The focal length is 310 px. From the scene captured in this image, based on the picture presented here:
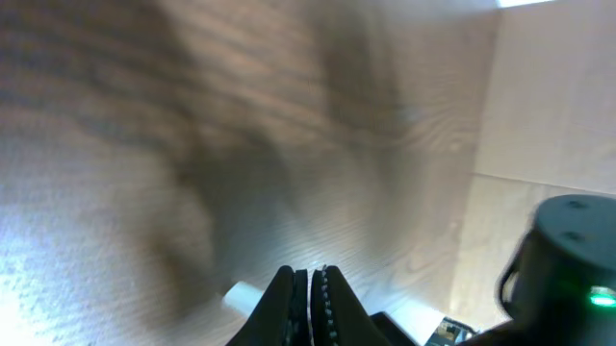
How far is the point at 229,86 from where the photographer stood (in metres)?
0.188

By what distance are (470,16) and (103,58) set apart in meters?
0.632

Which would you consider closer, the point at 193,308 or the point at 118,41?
the point at 118,41

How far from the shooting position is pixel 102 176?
142mm

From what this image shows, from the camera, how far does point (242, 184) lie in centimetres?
21.0

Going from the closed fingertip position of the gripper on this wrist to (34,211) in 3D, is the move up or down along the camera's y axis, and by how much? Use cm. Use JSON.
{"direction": "up", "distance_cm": 1.8}

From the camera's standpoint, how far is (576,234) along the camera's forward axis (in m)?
0.129

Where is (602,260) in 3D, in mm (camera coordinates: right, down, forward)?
(110, 33, 116)

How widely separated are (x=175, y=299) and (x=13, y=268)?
8.0cm

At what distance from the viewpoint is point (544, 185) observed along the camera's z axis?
0.732m

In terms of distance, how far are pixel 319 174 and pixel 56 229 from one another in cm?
18.7

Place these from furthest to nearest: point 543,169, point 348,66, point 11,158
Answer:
point 543,169
point 348,66
point 11,158

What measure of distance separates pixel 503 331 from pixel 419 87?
33.8 cm

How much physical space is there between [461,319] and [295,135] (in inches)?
35.01

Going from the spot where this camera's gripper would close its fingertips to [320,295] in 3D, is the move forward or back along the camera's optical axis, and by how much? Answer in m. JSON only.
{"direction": "back", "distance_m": 0.017}

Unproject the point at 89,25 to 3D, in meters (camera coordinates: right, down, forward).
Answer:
(-0.092, -0.062, 0.129)

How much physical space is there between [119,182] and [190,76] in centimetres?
6.5

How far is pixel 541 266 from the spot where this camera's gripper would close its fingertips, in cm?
10.7

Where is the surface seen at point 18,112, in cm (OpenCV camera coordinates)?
(-11.0, -2.3, 11.7)

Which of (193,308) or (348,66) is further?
(348,66)

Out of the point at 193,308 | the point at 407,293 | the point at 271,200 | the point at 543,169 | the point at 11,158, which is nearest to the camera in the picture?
the point at 11,158

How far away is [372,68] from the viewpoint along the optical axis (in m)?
0.320

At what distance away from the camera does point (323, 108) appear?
0.267 m

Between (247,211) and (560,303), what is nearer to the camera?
(560,303)

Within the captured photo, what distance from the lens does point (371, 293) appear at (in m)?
0.418

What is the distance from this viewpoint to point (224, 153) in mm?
194

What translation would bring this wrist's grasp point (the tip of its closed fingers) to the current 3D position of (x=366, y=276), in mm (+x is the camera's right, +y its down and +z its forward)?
(72, 97, 302)
